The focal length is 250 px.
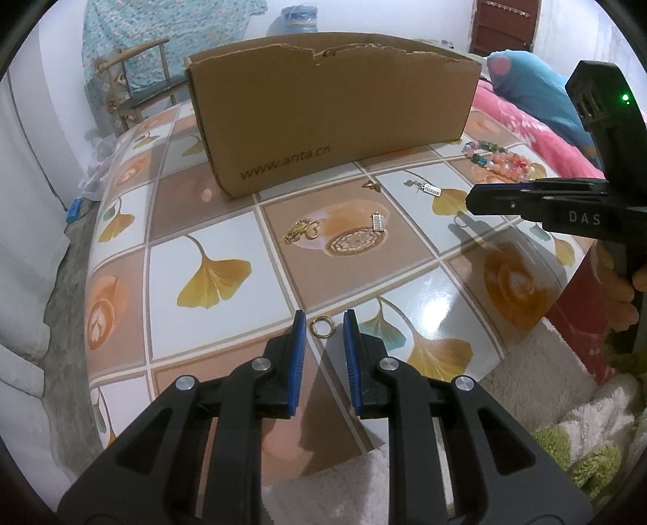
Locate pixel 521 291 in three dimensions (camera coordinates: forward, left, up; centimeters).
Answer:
(13.9, -14.4, -2.4)

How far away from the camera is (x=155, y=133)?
0.300 metres

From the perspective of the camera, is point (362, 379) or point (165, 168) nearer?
point (362, 379)

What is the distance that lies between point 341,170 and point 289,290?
0.126 m

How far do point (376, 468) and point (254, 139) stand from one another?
0.213 meters

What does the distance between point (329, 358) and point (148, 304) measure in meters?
0.124

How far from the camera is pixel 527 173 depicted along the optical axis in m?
0.218

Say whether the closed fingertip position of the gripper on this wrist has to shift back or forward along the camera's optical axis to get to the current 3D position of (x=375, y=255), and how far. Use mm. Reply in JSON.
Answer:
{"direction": "forward", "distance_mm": 29}

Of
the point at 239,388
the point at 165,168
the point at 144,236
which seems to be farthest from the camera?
the point at 165,168

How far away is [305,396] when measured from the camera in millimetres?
109

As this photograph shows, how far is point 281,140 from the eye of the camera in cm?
16.8

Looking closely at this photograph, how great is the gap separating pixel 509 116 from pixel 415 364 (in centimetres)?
50.1

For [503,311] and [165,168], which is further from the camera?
[165,168]

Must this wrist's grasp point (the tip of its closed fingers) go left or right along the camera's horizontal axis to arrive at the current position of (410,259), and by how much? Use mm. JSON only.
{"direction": "right", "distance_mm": 57}

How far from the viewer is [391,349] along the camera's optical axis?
0.404 feet

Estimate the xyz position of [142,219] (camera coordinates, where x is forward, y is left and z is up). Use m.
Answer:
(0.181, 0.167, 0.036)

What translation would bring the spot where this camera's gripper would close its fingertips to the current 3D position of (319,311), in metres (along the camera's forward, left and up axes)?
(0.006, 0.003, 0.005)

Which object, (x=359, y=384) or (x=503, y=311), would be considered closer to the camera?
(x=359, y=384)

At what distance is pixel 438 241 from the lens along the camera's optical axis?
0.167m

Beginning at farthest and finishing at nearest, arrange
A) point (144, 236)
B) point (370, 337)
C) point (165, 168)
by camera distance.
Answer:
point (165, 168), point (144, 236), point (370, 337)

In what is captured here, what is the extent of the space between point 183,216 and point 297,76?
0.463ft

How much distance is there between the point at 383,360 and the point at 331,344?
0.050 m

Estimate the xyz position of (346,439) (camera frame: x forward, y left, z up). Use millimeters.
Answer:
(96, -10, -87)

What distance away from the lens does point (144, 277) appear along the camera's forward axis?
147 mm

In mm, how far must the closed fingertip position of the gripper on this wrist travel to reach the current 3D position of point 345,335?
22

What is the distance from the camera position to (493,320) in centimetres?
12.9

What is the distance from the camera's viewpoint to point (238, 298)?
0.141 metres
